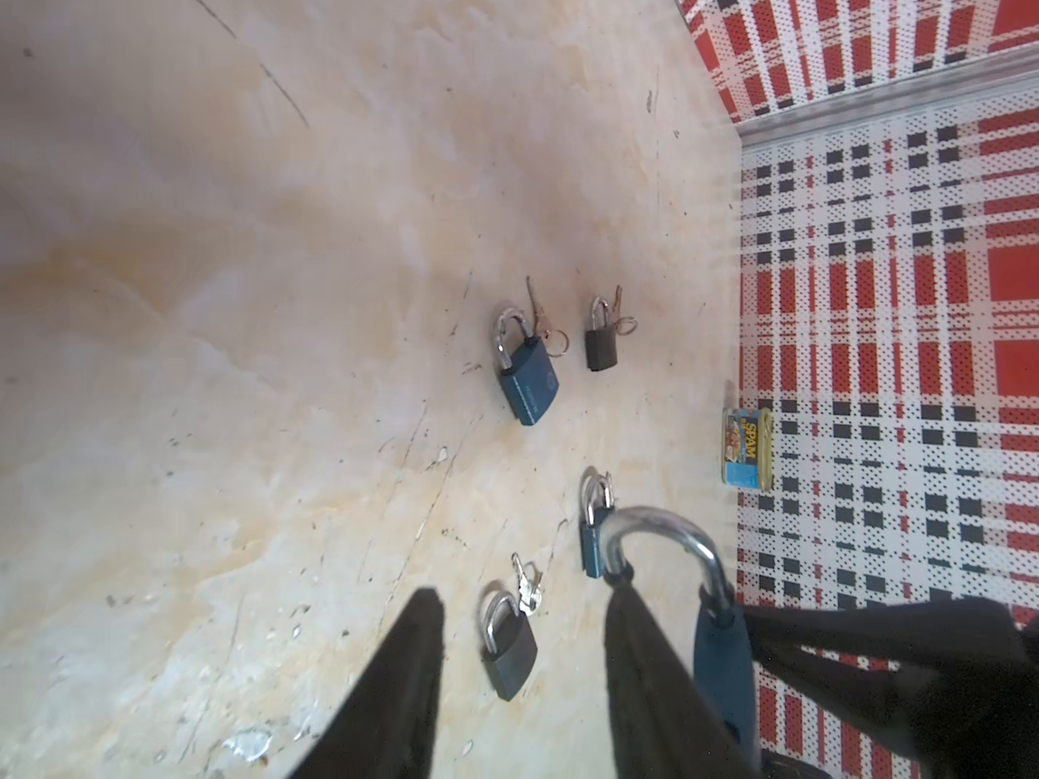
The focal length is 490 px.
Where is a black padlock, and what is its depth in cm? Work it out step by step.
Pixel: (602, 358)
Endpoints: (599, 297), (601, 370)
Apparent size = sqrt((601 - 599)^2 + (370 - 297)^2) = 73 px
True size: about 5.4 cm
Distance from the camera = focal length * true size / apparent size = 490 * 5.4 / 73 = 36.2 cm
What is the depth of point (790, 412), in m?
0.758
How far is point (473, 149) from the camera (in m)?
0.267
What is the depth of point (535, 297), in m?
0.312
